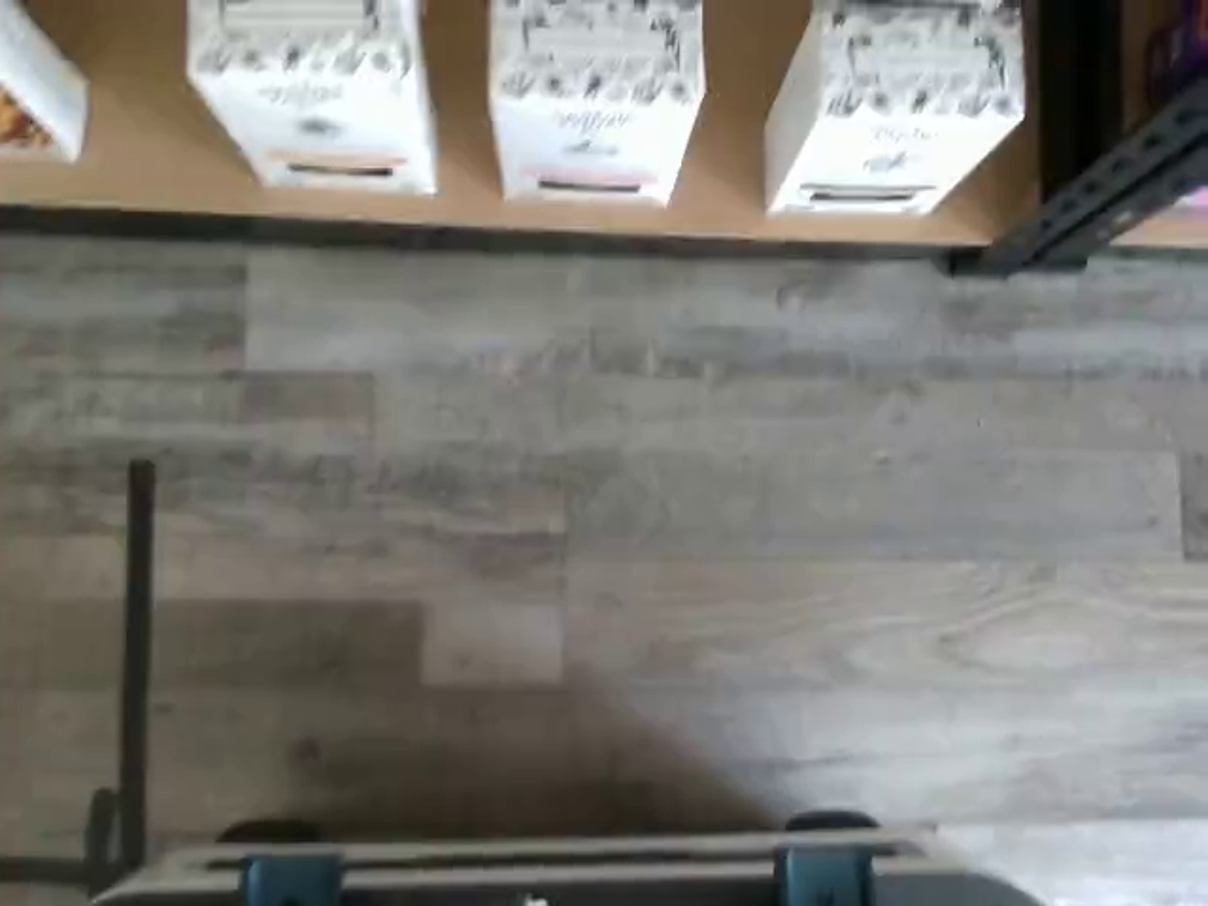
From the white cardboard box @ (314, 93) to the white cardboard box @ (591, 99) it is 16.3 cm.
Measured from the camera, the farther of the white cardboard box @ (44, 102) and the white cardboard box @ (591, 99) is the white cardboard box @ (44, 102).
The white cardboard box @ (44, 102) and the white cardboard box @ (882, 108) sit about 53.6 cm from each other.
